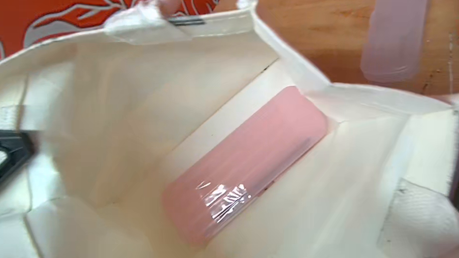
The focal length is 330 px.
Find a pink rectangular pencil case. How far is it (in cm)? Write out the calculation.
Location: (244, 162)
Opposite edges: (222, 140), (265, 189)
Size in the image = √((265 − 222)² + (189 − 140)²) = 65 px
Real size ≈ 7.2 cm
Depth = focal length × real size / size in the image = 330 × 7.2 / 65 = 36.6 cm
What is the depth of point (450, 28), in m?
0.45
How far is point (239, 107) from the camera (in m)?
0.38
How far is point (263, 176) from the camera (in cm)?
34.6
